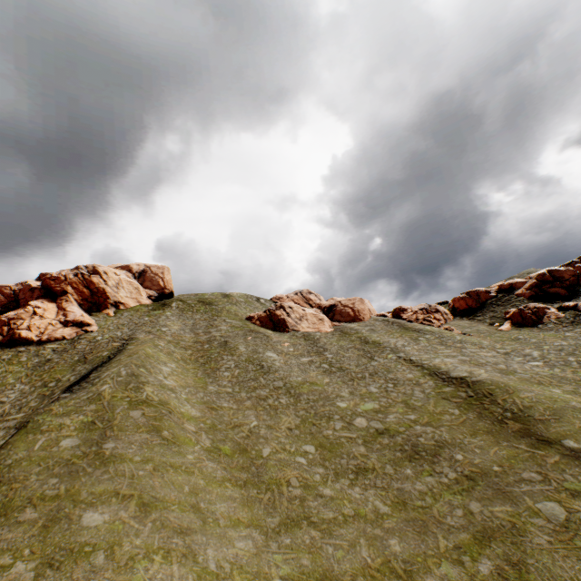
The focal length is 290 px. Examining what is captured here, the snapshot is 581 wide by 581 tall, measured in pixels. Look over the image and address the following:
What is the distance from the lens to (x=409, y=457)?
21609 millimetres

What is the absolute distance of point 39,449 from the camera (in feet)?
62.7

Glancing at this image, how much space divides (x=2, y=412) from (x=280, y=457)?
31.1m

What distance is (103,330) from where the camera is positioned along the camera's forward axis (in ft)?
168

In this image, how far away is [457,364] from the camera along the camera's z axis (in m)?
33.9

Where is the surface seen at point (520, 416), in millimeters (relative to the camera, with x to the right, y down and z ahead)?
(18827, 10286, 23766)

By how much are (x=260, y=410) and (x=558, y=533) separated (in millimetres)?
21733

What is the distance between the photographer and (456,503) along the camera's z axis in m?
17.6

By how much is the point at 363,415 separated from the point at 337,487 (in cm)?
877

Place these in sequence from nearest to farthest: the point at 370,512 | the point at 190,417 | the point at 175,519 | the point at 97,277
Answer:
1. the point at 175,519
2. the point at 370,512
3. the point at 190,417
4. the point at 97,277

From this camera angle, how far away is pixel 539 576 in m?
13.3

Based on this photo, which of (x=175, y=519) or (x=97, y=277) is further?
(x=97, y=277)

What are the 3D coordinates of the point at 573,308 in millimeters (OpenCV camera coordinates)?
(45660, 2858, 46906)

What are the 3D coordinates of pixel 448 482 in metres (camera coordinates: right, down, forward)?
(10.40, 12.60, 19.06)

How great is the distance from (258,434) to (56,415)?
15.8 metres

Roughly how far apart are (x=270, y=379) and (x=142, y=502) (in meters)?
19.8

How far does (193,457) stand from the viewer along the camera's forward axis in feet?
68.4

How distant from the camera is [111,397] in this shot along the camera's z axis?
24906mm

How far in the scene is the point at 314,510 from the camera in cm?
1772

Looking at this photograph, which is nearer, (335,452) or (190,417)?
(335,452)

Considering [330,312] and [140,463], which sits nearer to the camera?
[140,463]

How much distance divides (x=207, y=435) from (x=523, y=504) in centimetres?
2141

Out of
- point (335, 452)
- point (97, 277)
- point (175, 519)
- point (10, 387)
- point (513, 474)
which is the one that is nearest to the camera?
point (175, 519)
